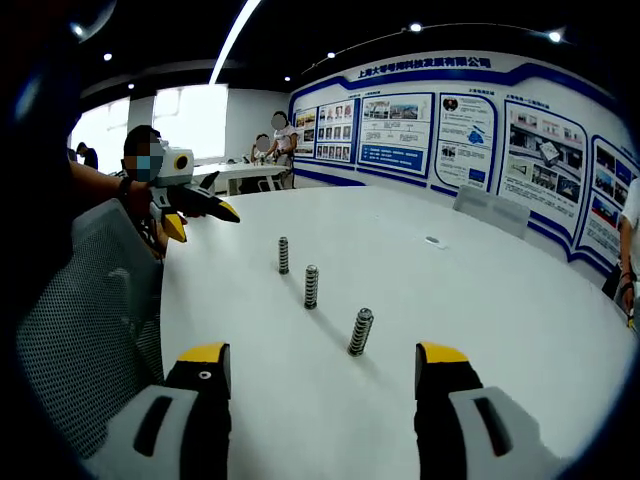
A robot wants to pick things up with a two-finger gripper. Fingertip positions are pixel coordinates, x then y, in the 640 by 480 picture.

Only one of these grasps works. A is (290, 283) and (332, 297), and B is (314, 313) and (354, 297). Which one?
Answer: A

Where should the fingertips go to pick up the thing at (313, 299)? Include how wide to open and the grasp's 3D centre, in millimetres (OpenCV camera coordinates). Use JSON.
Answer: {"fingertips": [[300, 285], [323, 292]], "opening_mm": 30, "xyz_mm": [-15, 51, 253]}

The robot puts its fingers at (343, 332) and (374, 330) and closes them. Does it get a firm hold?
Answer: Yes

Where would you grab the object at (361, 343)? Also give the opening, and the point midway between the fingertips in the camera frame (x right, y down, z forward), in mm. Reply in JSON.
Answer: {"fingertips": [[342, 318], [380, 354]], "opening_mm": 57, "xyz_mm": [35, 85, 188]}

